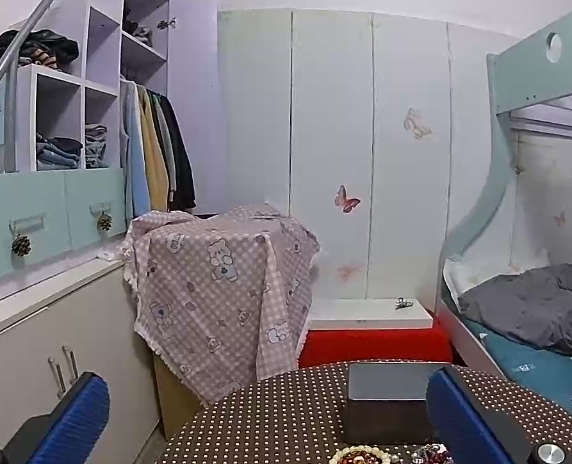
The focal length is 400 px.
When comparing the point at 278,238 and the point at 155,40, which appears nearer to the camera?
the point at 278,238

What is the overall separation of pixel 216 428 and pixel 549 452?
1.518 ft

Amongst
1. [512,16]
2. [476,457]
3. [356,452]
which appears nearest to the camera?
[476,457]

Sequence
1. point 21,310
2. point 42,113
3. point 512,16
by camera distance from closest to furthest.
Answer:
point 21,310 < point 42,113 < point 512,16

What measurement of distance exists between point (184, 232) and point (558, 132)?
6.354 ft

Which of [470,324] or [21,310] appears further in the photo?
[470,324]

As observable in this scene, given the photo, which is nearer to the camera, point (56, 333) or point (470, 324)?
point (56, 333)

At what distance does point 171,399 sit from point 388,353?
3.006 feet

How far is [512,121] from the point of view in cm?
173.0

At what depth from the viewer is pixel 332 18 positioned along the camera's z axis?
69.07 inches

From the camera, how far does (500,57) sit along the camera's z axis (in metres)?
1.58

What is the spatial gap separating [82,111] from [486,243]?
6.135 feet

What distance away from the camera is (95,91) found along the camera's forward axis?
45.91 inches

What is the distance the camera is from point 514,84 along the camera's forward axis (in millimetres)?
1492

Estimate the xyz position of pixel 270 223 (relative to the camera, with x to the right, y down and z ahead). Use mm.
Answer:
(-57, -34, 1493)

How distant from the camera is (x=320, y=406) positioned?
504 millimetres

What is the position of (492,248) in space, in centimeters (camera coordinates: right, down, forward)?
(106.6, 6.5, 184.3)

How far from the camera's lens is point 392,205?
187.5cm

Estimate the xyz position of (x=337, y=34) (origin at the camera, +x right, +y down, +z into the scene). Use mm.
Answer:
(261, -972, 1767)

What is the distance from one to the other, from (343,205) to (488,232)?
767 millimetres

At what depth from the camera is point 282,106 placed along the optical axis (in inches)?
72.24

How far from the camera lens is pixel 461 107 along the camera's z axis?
1775mm

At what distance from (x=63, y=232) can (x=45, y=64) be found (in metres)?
0.50
